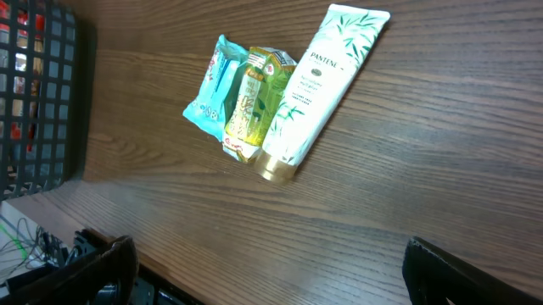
At which pixel can you see the tube, and how far away, in cm? Don't guess: give "not visible" if it isn't shown. -> x=318, y=80, 29.7 centimetres
